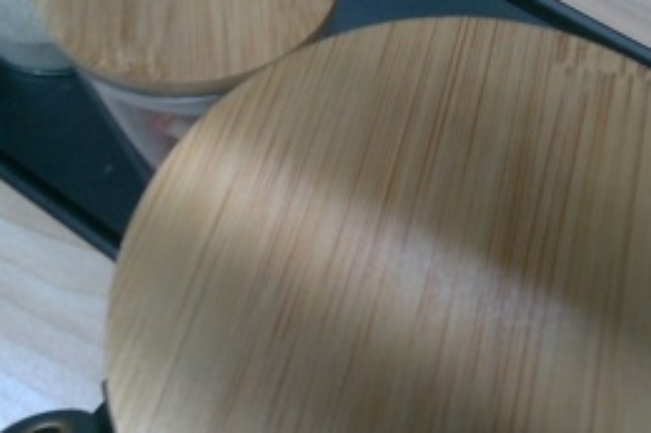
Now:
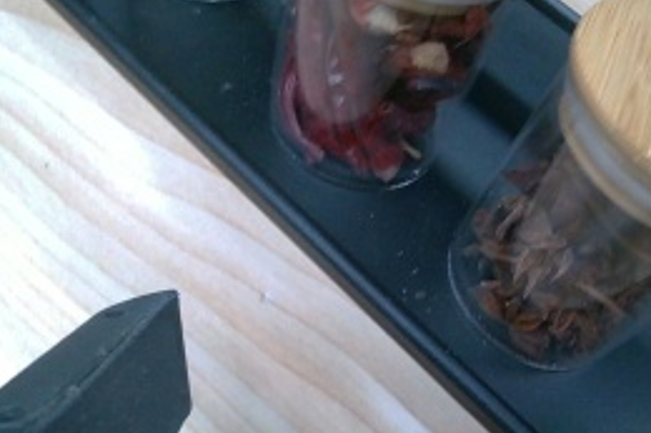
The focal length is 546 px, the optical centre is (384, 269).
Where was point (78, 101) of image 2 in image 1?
out of view
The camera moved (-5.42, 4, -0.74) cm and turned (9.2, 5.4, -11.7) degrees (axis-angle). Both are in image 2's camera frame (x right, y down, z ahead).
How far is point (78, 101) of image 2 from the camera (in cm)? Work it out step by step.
Same point in image 1: out of view, so can't triangulate
Depth by eye ~ 19.5 cm
